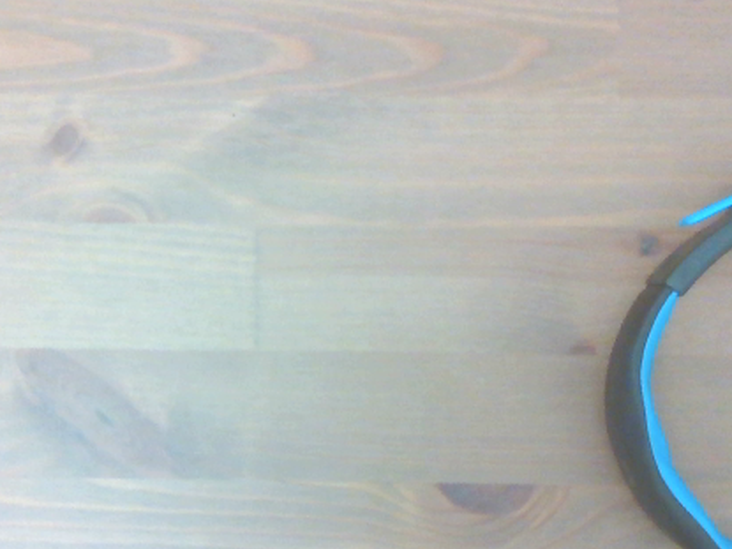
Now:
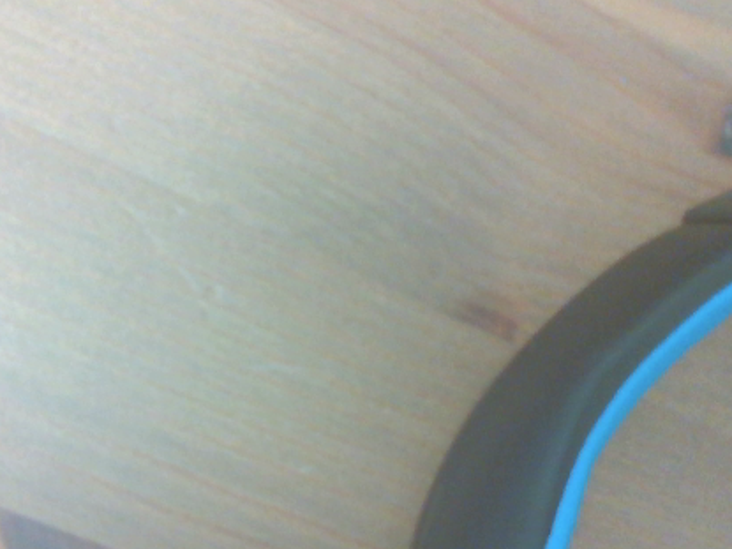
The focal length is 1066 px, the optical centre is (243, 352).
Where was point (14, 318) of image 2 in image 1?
[416, 416]
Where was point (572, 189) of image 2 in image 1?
[594, 292]
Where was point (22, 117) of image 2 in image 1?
[392, 349]
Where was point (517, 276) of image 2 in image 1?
[587, 330]
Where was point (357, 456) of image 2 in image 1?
[555, 418]
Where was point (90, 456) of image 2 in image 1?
[461, 453]
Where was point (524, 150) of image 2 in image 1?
[570, 286]
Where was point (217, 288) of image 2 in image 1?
[481, 378]
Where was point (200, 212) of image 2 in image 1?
[464, 355]
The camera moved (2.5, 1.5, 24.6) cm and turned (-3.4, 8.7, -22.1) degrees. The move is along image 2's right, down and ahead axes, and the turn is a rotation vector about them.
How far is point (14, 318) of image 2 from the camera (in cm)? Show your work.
In image 1: (416, 416)
Lens distortion: small
Without the rotation = (416, 416) rotated by (3.4, -8.7, 22.1) degrees = (232, 383)
Parallax in x = 232 − 14 = 218 px
Pixels from centre = 232 − 243 = -11 px
Depth = (focal length × move right − pixels from centre × move ahead) / parallax = (1066 × 2.5 − (-11) × 24.6) / 218 = (2665 − (-270.6)) / 218 = 2935.6 / 218 = 13.5 cm
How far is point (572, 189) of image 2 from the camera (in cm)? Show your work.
In image 1: (594, 292)
Lens distortion: small
Without the rotation = (594, 292) rotated by (3.4, -8.7, 22.1) degrees = (435, 335)
Parallax in y = 335 − 189 = 146 px
Pixels from centre = 335 − 352 = -17 px
Depth = (focal length × move down − pixels from centre × move ahead) / parallax = (1066 × 1.5 − (-17) × 24.6) / 146 = (1599 − (-418.2)) / 146 = 2017.2 / 146 = 13.8 cm
